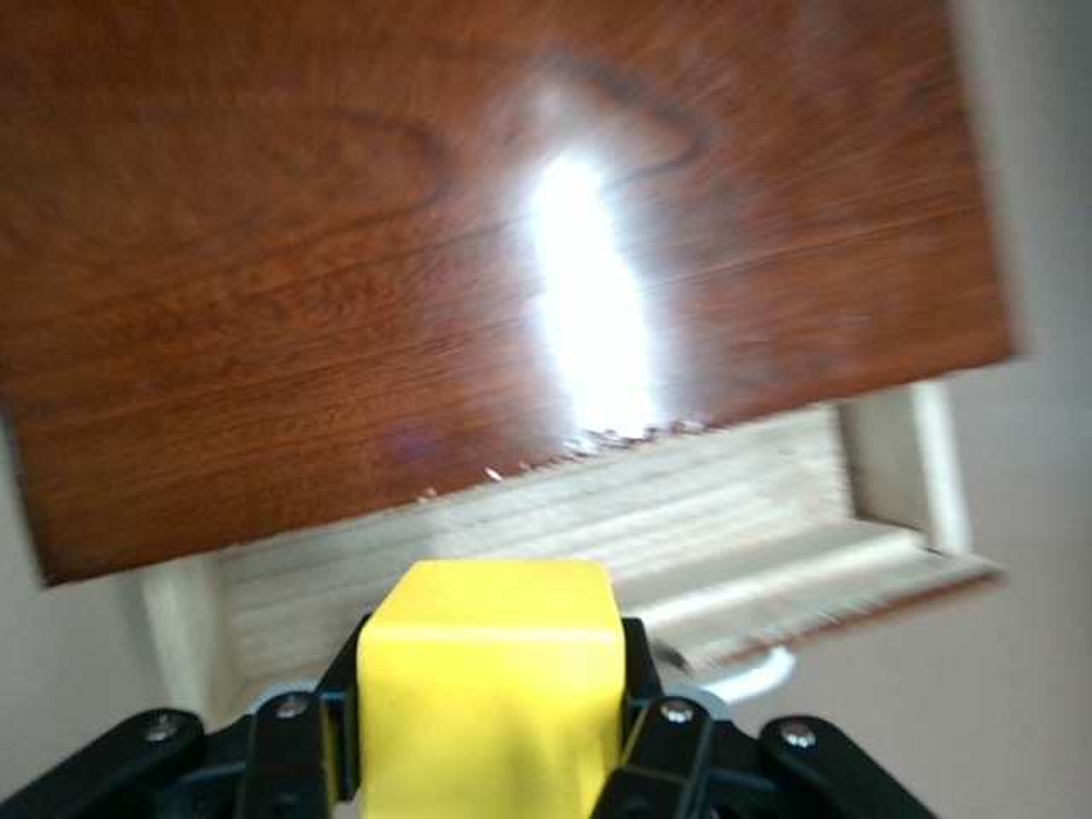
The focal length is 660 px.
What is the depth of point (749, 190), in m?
0.223
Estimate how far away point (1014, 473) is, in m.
0.391
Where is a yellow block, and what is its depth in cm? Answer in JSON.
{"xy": [490, 661], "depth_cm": 12.0}
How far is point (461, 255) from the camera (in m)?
0.207
